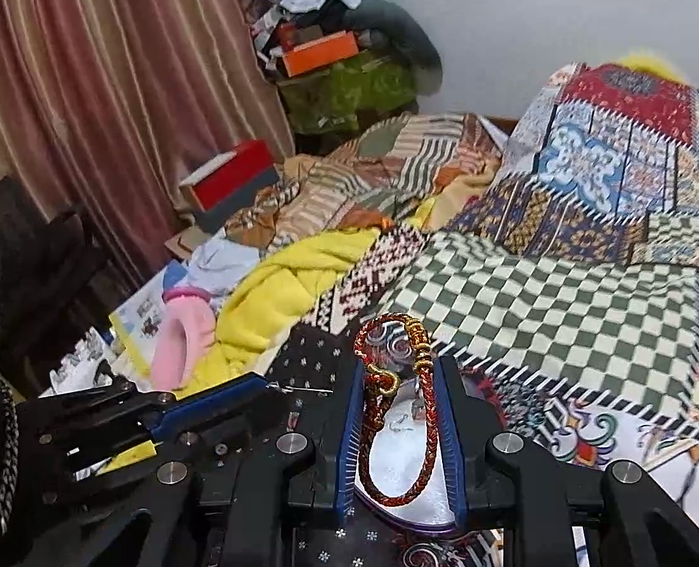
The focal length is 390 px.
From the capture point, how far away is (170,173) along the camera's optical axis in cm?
153.2

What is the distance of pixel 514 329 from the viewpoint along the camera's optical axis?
26.7 centimetres

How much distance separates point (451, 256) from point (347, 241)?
0.600 feet

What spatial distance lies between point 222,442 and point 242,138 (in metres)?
1.715

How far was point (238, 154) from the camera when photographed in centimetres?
109.2

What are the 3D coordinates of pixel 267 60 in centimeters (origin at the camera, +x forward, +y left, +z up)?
(146.8, 37.4, 95.1)

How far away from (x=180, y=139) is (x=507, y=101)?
4.571 feet

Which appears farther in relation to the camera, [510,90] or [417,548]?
[510,90]

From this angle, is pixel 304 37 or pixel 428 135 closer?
pixel 428 135

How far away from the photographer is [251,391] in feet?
0.516

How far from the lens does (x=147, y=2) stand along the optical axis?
3.871 ft

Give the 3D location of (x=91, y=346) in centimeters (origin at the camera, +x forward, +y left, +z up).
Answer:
(74.1, 59.0, -14.4)

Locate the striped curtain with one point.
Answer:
[56, 76]

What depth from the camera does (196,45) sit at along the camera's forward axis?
1395 millimetres

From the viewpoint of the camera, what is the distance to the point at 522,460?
69 mm

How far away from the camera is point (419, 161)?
906mm

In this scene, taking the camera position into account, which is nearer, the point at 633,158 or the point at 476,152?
the point at 633,158

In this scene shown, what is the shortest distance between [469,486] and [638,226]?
46.0cm
